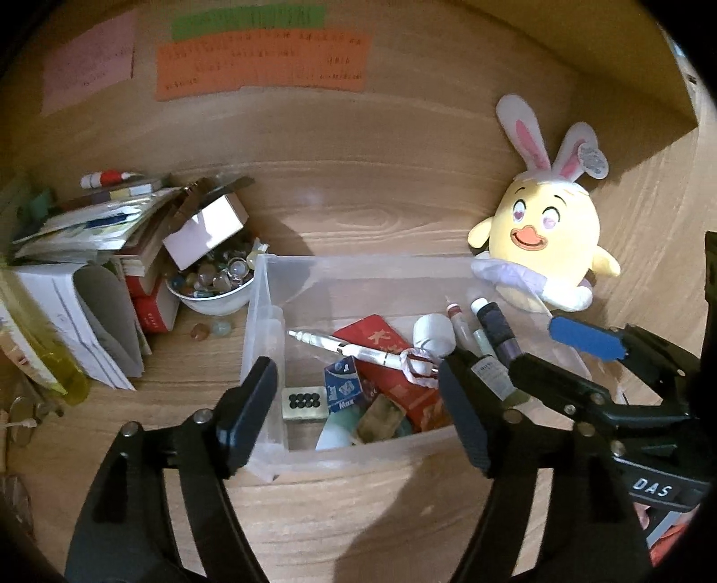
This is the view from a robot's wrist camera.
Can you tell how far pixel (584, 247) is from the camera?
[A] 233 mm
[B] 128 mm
A
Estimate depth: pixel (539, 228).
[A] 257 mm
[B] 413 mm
A
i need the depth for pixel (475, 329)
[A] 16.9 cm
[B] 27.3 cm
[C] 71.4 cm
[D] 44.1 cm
B
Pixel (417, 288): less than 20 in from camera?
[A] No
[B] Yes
B
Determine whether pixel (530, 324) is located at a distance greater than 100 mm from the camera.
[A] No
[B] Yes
B
